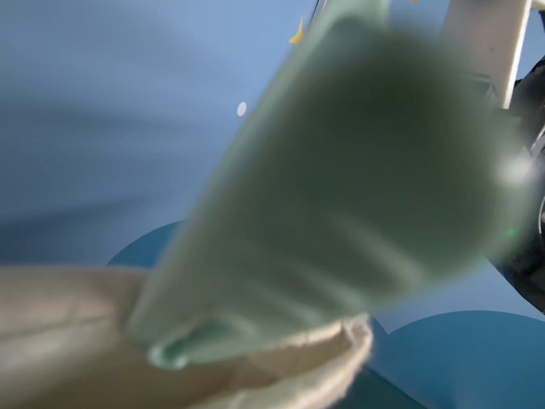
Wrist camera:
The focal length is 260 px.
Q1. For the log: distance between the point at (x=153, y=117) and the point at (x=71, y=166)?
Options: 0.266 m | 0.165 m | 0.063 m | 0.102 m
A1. 0.102 m

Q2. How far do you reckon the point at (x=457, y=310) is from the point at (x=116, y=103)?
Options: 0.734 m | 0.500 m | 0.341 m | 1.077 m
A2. 0.734 m

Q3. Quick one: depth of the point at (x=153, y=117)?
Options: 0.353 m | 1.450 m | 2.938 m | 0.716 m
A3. 0.353 m

